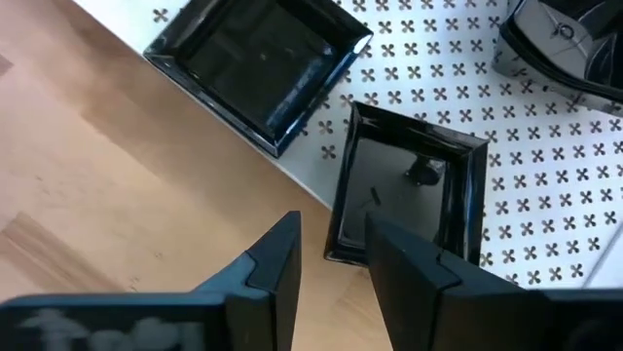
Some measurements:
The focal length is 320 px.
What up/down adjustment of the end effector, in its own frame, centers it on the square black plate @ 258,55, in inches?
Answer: up: 2.2 inches
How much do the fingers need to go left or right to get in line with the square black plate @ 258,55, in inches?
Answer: left: 1.2 inches
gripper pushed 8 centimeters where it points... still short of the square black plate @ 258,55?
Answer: no
